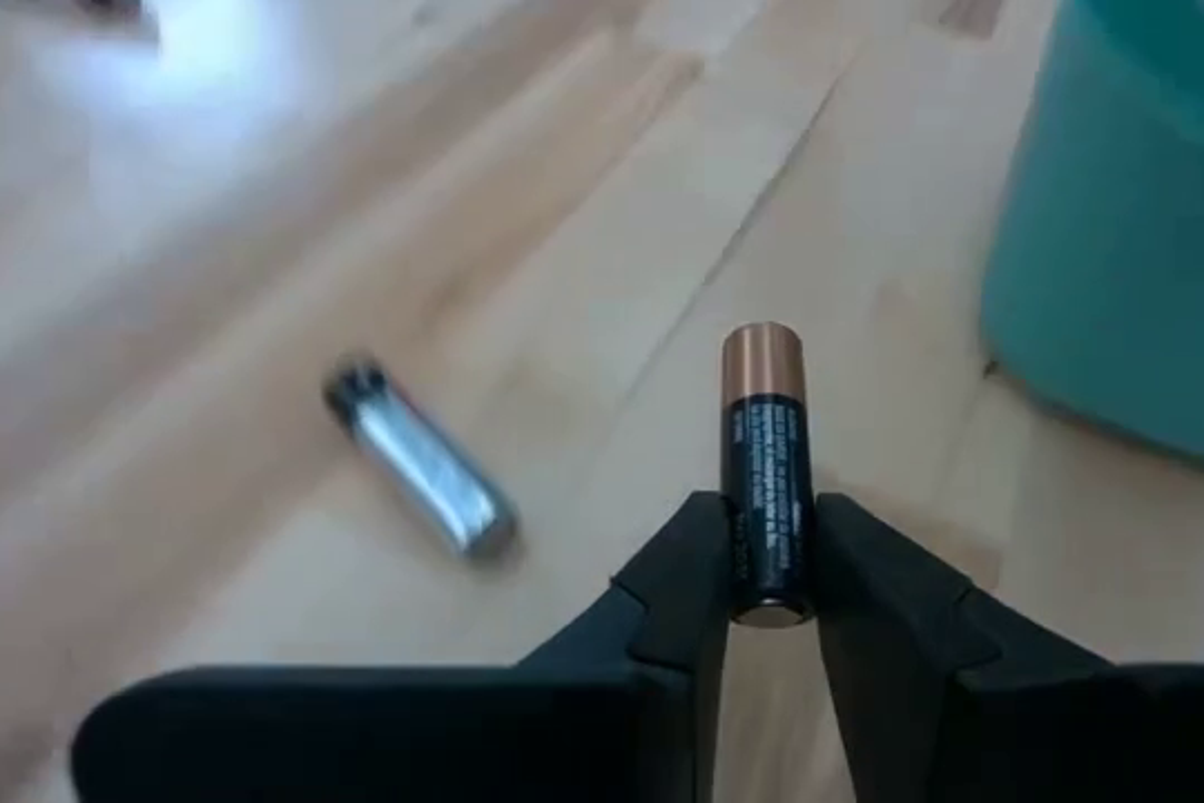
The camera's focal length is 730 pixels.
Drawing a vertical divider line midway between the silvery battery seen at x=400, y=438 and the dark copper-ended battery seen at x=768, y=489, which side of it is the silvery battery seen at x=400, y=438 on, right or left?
left
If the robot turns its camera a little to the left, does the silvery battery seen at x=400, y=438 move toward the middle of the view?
yes
